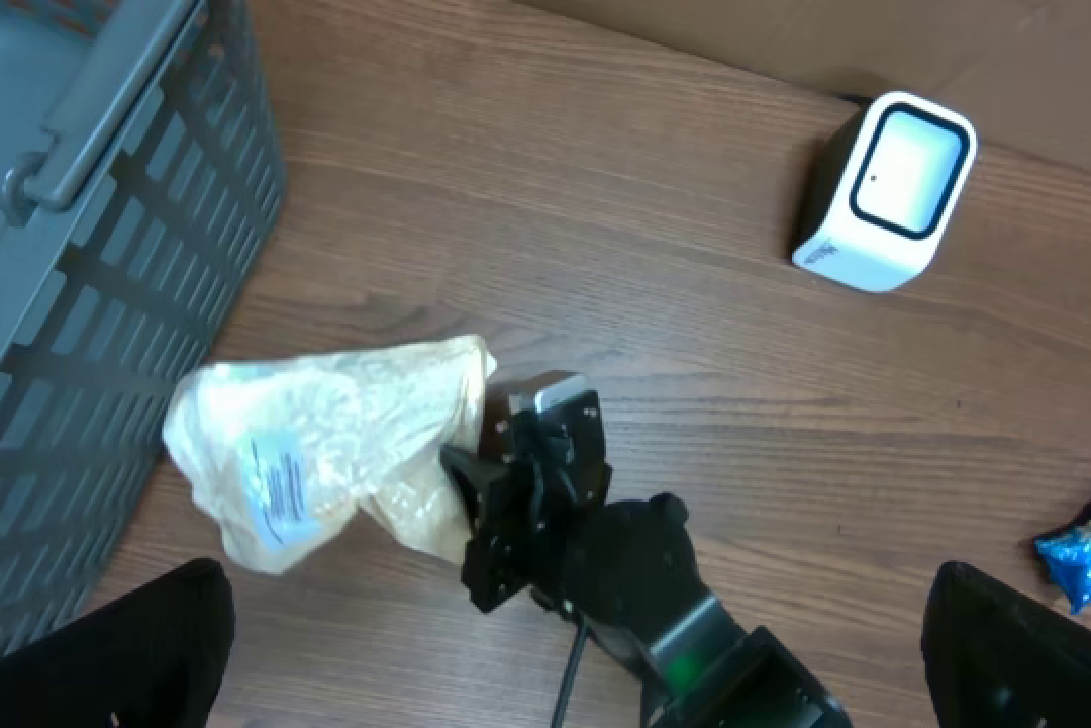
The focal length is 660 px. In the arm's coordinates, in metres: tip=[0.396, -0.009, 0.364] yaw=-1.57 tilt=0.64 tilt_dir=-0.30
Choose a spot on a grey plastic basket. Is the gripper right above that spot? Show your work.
Grey plastic basket: pixel (102, 170)
Going straight down, the gripper lands at: (452, 494)
Gap right in the picture ≈ -0.118 m
Gap up in the picture ≈ 0.104 m
Picture right, in the arm's axes = (cos(yaw), sin(yaw)) = (cos(-1.57), sin(-1.57)) = (0.001, -1.000)
Picture up, in the arm's axes = (-sin(yaw), cos(yaw)) = (1.000, 0.001)
Move = gap right · picture right + gap up · picture up = -0.118 · (0.001, -1.000) + 0.104 · (1.000, 0.001) = (0.104, 0.118) m
Goal = tip + move = (0.396, -0.009) + (0.104, 0.118) = (0.500, 0.109) m
Distance to move = √(0.104² + 0.118²) = 0.157 m
Lined up (within 0.02 m)? 0.157 ≥ 0.02, so no
